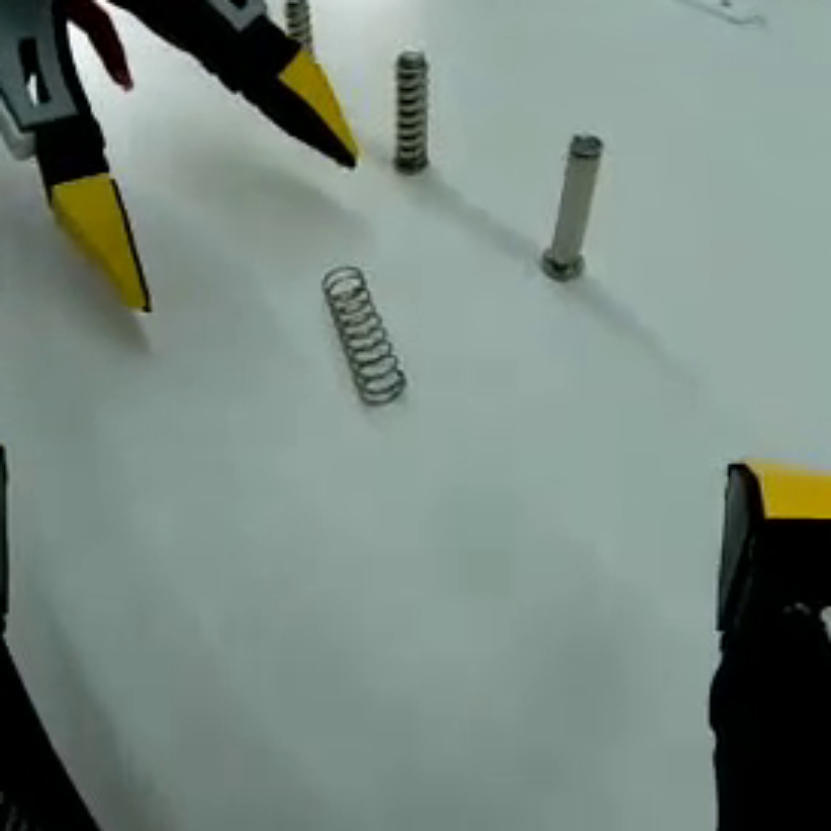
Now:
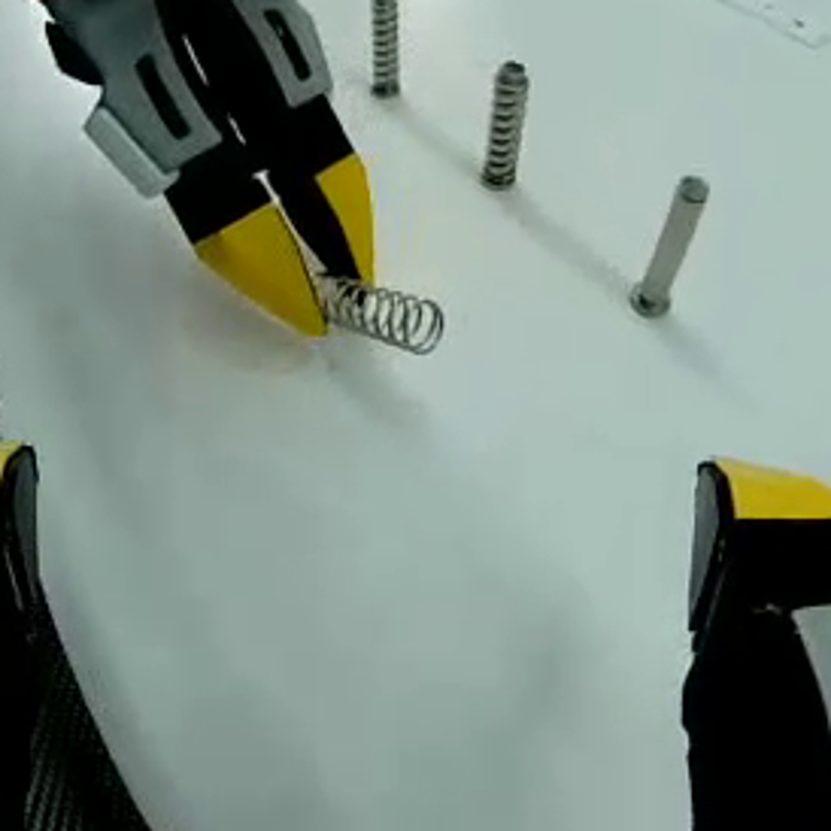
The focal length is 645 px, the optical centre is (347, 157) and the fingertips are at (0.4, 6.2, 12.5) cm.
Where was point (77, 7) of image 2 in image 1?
out of view
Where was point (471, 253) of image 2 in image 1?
[389, 235]
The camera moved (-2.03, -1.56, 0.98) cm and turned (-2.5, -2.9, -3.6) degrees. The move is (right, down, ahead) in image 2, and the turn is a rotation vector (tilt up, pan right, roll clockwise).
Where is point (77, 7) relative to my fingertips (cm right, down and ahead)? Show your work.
In image 1: out of view, so can't triangulate
Depth by eye ≈ 16.9 cm
Right of the camera ≈ -7.7 cm
Down from the camera ≈ -4.3 cm
From the fingertips = (right, down, depth) − fingertips = (-7.7, -4.3, 16.9) − (0.4, 6.2, 12.5) = (-8.1, -10.5, 4.4) cm
Between the fingers? no
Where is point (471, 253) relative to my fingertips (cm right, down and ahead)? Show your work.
In image 1: (389, 235)
Lens distortion: small
Corrected for the turn = (389, 235) rotated by (2.5, 2.9, 3.6) degrees = (418, 210)
Disparity in x = 418 − 471 = -53 px
Pixels from centre = 418 − 347 = 71 px
Depth = (focal length × move right − pixels from centre × move ahead) / disparity = (645 × (-2.03) − 71 × 0.98) / (-53) = (-1309.35 − 69.58) / (-53) = -1378.93 / (-53) = 26.0 cm
Right of the camera ≈ 5.1 cm
Down from the camera ≈ 4.0 cm
From the fingertips = (right, down, depth) − fingertips = (5.1, 4.0, 26.0) − (0.4, 6.2, 12.5) = (4.7, -2.2, 13.5) cm
Between the fingers? no
